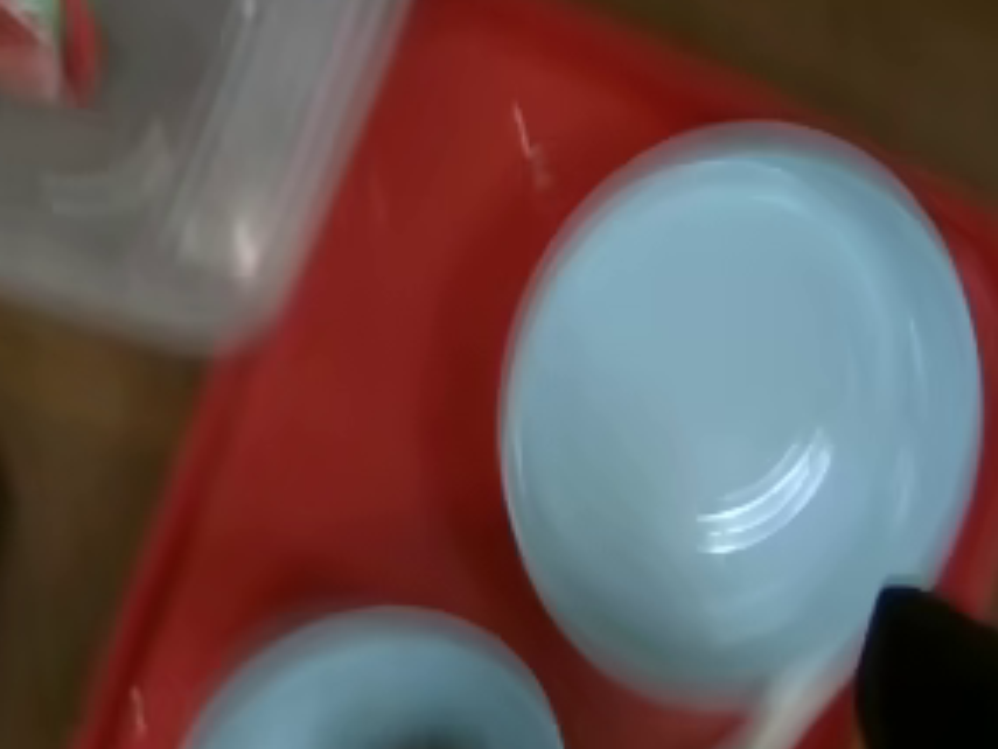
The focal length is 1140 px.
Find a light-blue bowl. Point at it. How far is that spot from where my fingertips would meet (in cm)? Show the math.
Where the fingertips would meet: at (323, 641), depth ≈ 9.5 cm
Light-blue bowl: at (740, 372), depth ≈ 39.1 cm
Forward = object depth − fingertip depth = 39.1 − 9.5 = 29.6 cm
Right of the fingertips ≈ 14.0 cm
Down from the fingertips ≈ 1.2 cm
Distance = √(forward² + right² + down²) = √(29.6² + 14.0² + 1.2²) = 32.8 cm
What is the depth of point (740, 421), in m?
0.39
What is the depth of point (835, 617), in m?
0.40
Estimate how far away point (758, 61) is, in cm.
39.2
